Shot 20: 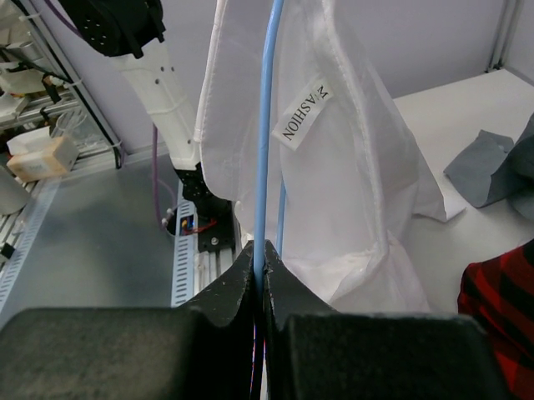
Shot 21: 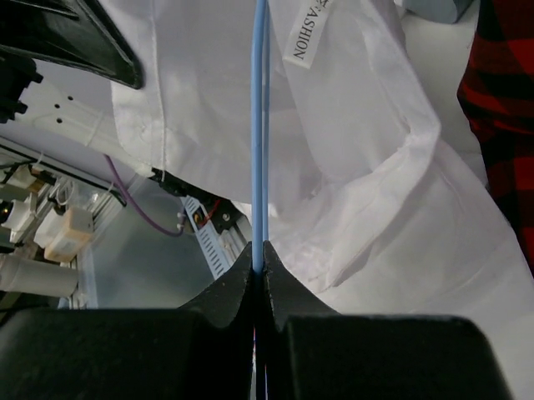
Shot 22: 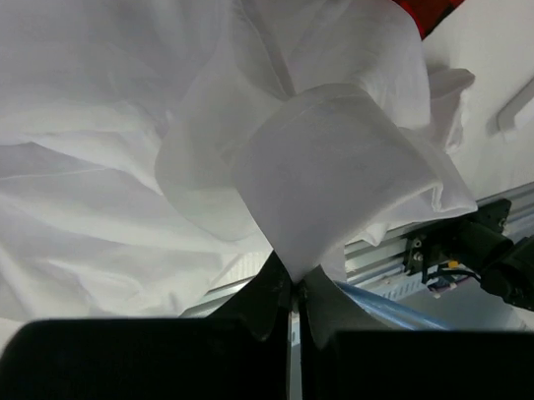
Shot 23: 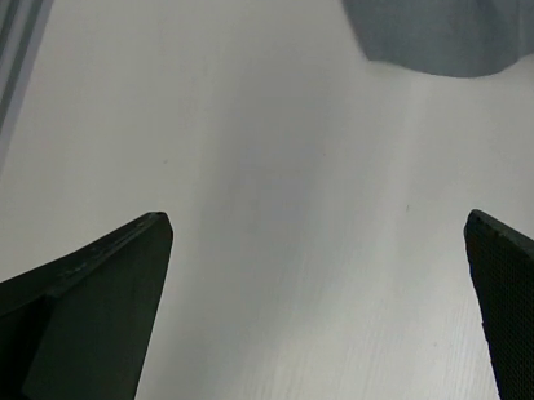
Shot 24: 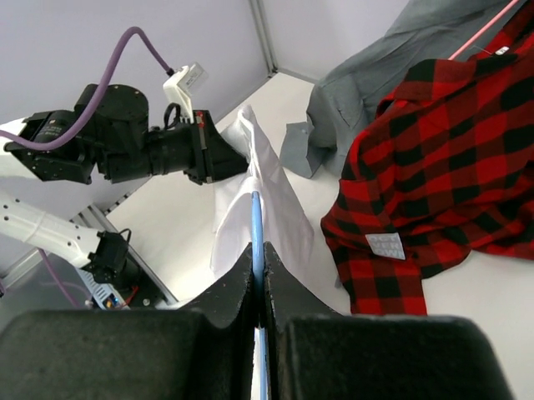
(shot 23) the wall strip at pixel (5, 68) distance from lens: 46.7 centimetres.
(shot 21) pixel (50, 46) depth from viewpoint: 15.2 centimetres.
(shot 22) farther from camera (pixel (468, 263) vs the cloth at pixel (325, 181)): Pixel (468, 263).
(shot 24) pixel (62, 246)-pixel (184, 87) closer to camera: Pixel (184, 87).
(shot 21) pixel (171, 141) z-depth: 16.5 centimetres.
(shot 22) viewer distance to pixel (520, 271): 41.2 centimetres.
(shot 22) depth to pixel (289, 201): 11.5 centimetres.
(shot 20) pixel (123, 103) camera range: 78.8 centimetres.
